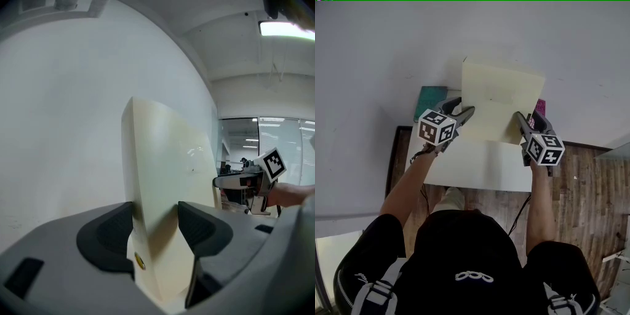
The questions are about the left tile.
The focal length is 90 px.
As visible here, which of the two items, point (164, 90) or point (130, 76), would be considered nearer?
point (130, 76)

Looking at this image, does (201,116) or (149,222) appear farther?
(201,116)

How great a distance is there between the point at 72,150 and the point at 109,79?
1.147 feet

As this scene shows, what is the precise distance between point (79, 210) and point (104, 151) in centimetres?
28.4

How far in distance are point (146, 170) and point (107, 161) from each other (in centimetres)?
34.5

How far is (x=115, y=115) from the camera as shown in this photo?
0.377m

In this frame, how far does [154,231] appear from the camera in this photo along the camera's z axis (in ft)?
0.286

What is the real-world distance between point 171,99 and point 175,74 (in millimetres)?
284

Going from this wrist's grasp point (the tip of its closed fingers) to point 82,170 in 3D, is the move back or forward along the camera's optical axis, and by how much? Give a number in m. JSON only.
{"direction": "forward", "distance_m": 0.198}

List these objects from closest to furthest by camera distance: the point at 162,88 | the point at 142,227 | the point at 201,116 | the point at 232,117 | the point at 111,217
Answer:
the point at 111,217
the point at 142,227
the point at 162,88
the point at 201,116
the point at 232,117

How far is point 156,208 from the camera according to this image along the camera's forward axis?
0.096 meters

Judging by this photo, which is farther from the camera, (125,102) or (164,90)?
(164,90)

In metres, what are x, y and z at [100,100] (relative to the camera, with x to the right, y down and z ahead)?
(-0.242, -0.243, 0.318)

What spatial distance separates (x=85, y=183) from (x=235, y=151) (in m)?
4.861

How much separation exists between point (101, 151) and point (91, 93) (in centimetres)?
24.8

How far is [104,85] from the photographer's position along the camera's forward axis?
0.316 m

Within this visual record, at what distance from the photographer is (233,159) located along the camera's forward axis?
11.495 ft

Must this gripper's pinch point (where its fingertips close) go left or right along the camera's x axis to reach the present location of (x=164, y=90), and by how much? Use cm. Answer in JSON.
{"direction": "right", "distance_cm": 4.2}

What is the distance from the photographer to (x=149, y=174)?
0.102 metres

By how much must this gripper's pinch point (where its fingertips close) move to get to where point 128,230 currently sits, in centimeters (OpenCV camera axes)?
(-4.0, 2.7, -2.6)

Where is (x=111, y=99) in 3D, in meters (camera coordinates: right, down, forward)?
(-0.205, -0.261, 0.352)

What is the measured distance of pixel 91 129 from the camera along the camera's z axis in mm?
316

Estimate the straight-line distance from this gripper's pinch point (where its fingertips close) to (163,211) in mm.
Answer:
15

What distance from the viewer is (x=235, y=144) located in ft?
11.116

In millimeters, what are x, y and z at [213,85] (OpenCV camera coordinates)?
(1543, -1993, 1964)

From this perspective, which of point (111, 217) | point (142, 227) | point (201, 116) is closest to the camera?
point (111, 217)

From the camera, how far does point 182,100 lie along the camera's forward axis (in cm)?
74.5
